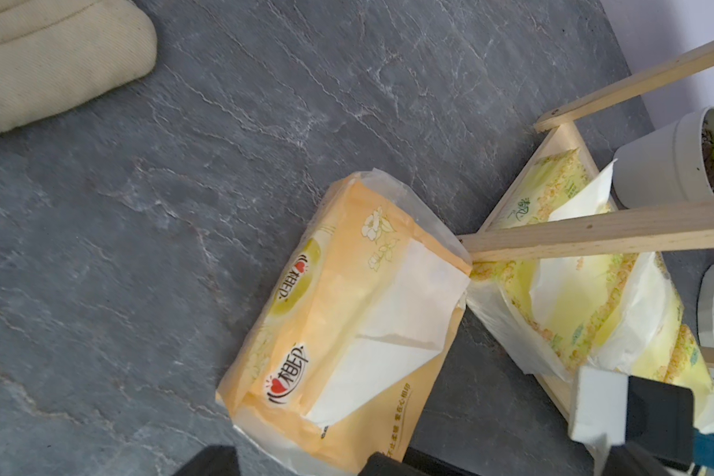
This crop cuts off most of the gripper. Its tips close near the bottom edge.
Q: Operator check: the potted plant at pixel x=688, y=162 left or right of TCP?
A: right
